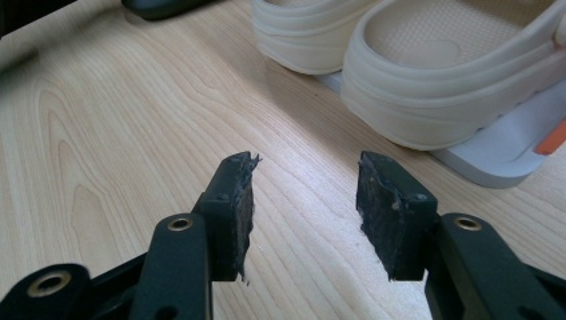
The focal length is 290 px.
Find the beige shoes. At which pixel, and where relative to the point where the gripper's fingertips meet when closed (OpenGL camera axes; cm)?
(427, 80), offset (5.8, 4.3, -2.1)

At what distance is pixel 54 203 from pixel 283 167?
171 millimetres

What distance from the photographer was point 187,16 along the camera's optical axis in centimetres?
32.5

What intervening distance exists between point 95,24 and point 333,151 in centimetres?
34.6

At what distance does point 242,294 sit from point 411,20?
0.626ft

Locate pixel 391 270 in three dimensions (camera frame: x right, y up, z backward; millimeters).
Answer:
(30, -30, -80)

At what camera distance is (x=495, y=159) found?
0.161 m

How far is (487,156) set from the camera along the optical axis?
16.3cm

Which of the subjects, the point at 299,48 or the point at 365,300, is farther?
the point at 299,48

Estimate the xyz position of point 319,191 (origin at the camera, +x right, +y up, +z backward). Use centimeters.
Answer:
(2.3, -2.0, -18.1)

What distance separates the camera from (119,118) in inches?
9.85

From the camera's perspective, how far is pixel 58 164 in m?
0.232

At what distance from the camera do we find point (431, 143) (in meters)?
0.159

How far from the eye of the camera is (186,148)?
0.715 ft

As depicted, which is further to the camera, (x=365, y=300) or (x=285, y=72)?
(x=285, y=72)

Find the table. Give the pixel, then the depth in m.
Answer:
[99, 132], 0.244 m

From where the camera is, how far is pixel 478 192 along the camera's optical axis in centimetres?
16.4

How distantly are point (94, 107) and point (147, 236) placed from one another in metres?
0.153
